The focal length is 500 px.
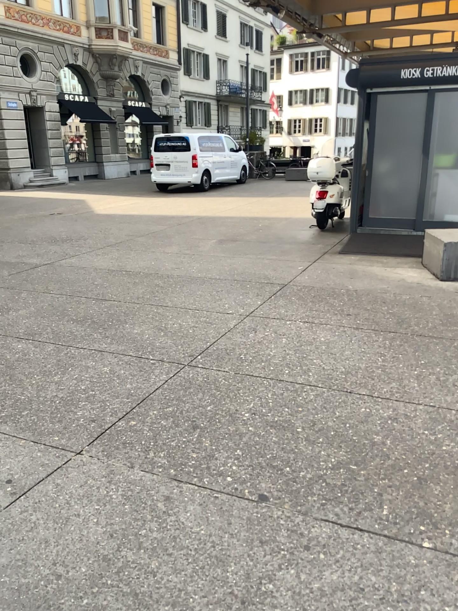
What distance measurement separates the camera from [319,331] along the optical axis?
12.9ft

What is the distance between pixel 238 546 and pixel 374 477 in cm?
72

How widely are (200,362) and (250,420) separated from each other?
816 millimetres

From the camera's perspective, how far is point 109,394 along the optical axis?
307 centimetres

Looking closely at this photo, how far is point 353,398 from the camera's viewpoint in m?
2.92

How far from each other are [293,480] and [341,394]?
0.86m

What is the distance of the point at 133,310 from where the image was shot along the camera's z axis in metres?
4.52

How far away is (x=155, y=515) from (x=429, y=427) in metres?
1.45

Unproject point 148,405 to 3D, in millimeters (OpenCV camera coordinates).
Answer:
(-464, 619, 2922)

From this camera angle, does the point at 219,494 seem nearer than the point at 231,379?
Yes

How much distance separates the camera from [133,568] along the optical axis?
1783 millimetres

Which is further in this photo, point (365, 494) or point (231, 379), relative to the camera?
point (231, 379)

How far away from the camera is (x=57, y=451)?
2.50 m

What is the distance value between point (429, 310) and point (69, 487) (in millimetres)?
3313

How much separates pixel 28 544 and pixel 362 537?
1.26m

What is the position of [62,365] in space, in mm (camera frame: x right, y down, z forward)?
(-1152, 460, 3502)

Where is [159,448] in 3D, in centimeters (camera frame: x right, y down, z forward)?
(-34, 74, 250)

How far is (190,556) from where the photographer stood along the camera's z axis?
1.84 m

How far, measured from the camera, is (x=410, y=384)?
3051 millimetres

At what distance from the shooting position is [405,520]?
198 cm
